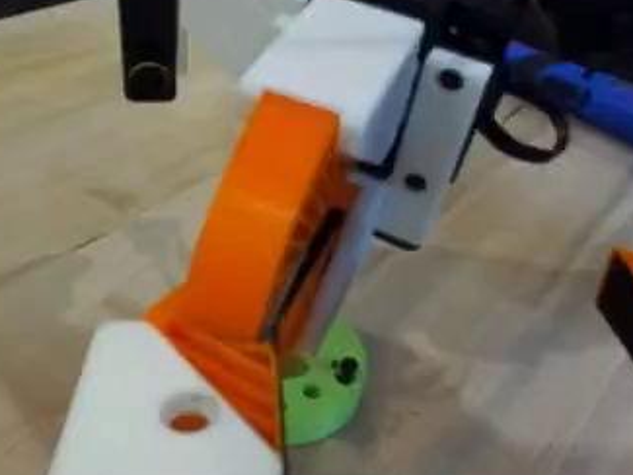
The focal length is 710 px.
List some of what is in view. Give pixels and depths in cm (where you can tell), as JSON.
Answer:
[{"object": "bare white blocky plastic holder", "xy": [150, 433]}, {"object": "lime-green round holed disc", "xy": [324, 388], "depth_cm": 34.0}]

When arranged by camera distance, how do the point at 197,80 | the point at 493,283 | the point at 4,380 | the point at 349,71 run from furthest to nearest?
the point at 197,80
the point at 493,283
the point at 4,380
the point at 349,71

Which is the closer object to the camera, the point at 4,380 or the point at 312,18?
the point at 312,18

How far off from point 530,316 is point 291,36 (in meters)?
0.305

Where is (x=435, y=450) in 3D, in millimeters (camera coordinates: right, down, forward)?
(57, 103, 348)

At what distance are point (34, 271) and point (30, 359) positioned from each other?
0.219 ft

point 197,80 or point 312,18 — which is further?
point 197,80

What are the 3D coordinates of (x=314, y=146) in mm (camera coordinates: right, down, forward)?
(-1, -19, 152)

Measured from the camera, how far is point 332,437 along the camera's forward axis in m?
0.344

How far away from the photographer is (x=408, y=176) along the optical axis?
0.233 metres

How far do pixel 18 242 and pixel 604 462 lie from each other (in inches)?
13.55

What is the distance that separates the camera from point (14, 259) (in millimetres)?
405

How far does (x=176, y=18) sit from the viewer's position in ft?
1.067

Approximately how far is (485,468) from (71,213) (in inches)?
11.34

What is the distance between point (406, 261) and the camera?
46.2 centimetres

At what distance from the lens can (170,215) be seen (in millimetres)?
461

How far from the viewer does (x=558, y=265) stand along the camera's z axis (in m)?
0.485

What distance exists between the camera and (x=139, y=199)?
46.9cm
